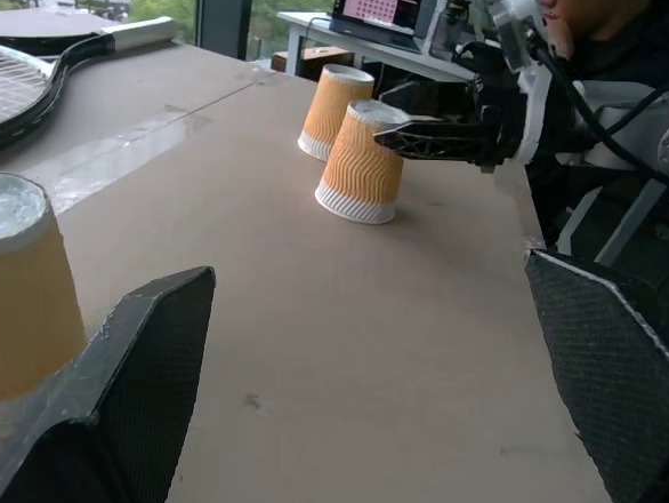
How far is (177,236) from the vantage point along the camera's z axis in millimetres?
302

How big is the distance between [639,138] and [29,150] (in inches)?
17.82

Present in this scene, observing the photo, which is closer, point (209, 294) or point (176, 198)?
point (209, 294)

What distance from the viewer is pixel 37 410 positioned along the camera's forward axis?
5.7 centimetres

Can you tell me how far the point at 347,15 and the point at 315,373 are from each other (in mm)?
1526

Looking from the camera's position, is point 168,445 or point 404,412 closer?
point 168,445

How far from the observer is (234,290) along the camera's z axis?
0.270 metres

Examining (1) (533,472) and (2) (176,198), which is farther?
(2) (176,198)

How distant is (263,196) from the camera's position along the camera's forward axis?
37.3 cm

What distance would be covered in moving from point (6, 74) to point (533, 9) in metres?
0.448

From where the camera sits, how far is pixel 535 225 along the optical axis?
0.442m

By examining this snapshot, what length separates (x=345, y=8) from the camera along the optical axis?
1.487m

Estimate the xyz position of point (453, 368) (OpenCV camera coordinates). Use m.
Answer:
(0.068, 0.067, 0.256)

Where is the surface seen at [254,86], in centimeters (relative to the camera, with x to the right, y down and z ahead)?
(-10.8, -22.3, 60.7)

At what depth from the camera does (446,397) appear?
23.8 centimetres

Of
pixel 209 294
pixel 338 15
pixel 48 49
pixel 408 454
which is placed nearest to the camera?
pixel 209 294

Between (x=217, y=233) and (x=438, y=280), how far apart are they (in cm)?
16.1

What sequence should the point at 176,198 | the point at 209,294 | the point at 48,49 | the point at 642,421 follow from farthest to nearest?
the point at 48,49, the point at 176,198, the point at 209,294, the point at 642,421

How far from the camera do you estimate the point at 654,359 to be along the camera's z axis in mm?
63

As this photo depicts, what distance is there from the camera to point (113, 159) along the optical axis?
0.364 meters

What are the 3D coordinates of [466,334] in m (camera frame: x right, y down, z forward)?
(0.083, 0.052, 0.284)

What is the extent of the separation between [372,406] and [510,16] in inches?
9.54

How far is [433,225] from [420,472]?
0.237 meters
